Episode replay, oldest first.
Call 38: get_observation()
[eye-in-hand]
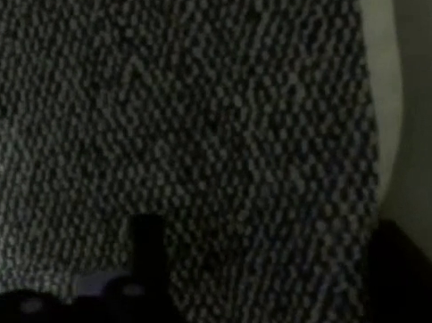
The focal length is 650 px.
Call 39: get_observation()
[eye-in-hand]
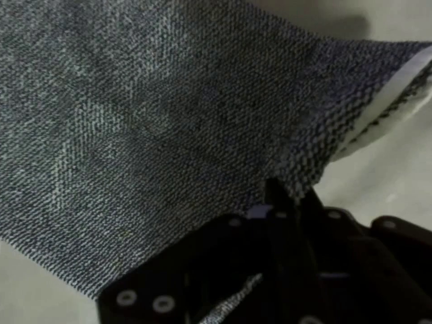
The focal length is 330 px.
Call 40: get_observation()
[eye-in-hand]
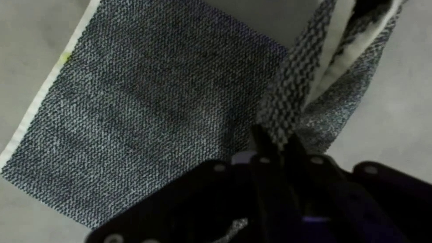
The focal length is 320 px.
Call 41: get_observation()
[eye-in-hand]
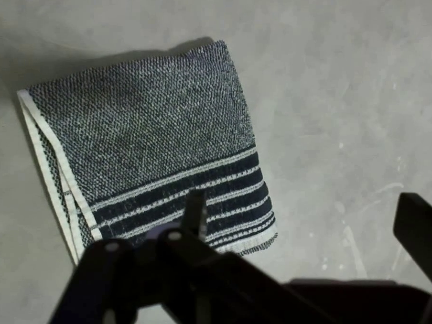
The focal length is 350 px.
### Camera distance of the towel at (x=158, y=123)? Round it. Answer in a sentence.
I'd estimate 37cm.

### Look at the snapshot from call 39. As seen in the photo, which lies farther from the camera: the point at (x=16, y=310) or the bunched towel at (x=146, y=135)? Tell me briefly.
the point at (x=16, y=310)

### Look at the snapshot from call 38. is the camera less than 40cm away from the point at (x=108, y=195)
Yes.

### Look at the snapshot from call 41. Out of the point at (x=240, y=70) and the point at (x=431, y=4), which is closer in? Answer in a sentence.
The point at (x=240, y=70) is nearer the lens.

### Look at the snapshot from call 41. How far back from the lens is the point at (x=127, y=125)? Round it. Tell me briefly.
About 37cm from the camera.

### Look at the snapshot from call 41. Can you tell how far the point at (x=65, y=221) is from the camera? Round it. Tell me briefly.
Approximately 37cm.

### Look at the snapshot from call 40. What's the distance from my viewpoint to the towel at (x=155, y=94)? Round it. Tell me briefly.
Estimated at 29cm.

